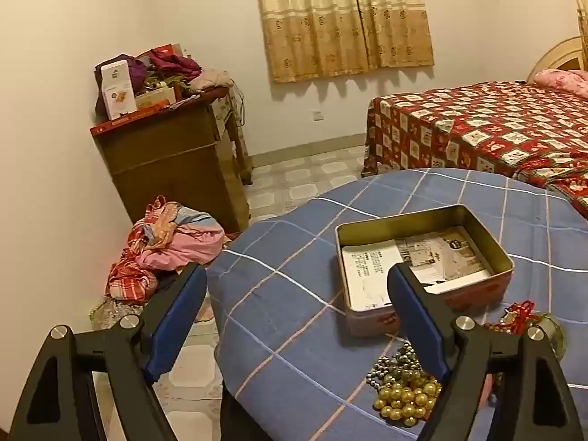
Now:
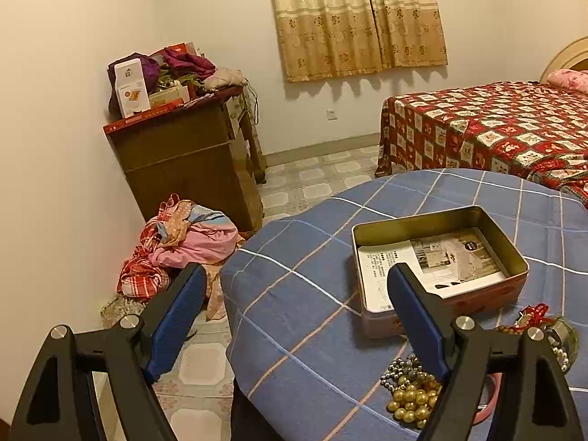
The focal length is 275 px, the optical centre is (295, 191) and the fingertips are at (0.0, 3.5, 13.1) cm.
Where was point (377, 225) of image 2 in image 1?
[361, 225]
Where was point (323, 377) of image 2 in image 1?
[309, 376]
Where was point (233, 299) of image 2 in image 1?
[219, 300]
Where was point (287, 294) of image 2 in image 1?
[272, 295]
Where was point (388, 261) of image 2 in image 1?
[373, 260]
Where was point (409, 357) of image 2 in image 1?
[394, 355]
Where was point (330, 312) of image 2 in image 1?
[315, 311]
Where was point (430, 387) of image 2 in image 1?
[416, 385]
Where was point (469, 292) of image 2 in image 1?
[455, 290]
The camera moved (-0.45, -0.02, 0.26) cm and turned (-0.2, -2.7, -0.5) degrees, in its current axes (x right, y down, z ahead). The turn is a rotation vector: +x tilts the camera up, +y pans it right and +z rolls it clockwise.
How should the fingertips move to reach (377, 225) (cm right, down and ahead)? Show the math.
Same point in image 1: (361, 225)
Lens distortion: small
Corrected for the turn = (361, 225) rotated by (0.2, 2.7, 0.5) degrees = (375, 225)
Shift in x = 375 - 377 = -2 px, too small to triangulate
Depth by eye ≈ 36.6 cm
Right of the camera ≈ 11.3 cm
Down from the camera ≈ 4.7 cm
Offset = (right, down, depth) - fingertips = (11.3, 4.7, 36.6) - (0.0, 3.5, 13.1) = (11.3, 1.2, 23.5) cm
Would the fingertips close on that exact spot? no
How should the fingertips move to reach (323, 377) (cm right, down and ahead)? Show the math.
Same point in image 1: (309, 376)
Lens distortion: too large to triangulate
Depth by eye ≈ 21.8 cm
Right of the camera ≈ 2.7 cm
Down from the camera ≈ 17.8 cm
Offset = (right, down, depth) - fingertips = (2.7, 17.8, 21.8) - (0.0, 3.5, 13.1) = (2.7, 14.3, 8.7) cm
Would the fingertips close on that exact spot? no
